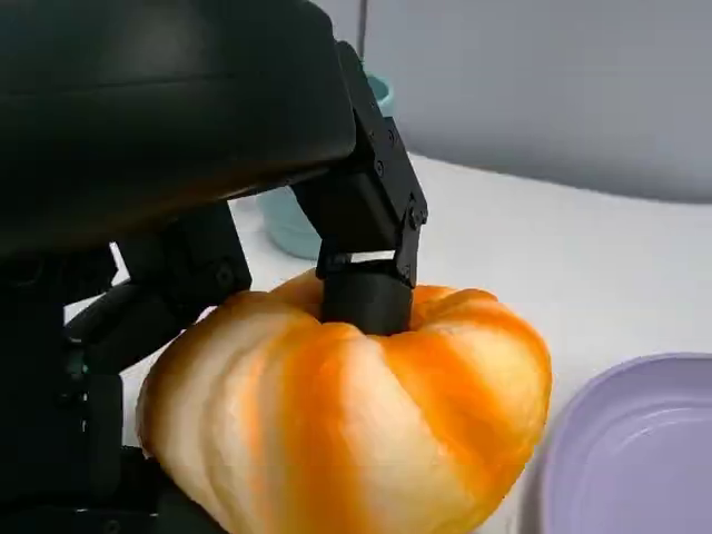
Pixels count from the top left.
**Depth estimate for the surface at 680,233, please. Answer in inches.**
12.6 inches

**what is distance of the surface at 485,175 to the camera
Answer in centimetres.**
36.8 centimetres

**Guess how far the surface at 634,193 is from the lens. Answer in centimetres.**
35.4 centimetres

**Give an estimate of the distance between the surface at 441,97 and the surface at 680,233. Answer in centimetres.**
20.9 centimetres

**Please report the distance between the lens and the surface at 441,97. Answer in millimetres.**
359 millimetres

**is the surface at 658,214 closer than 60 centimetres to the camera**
Yes

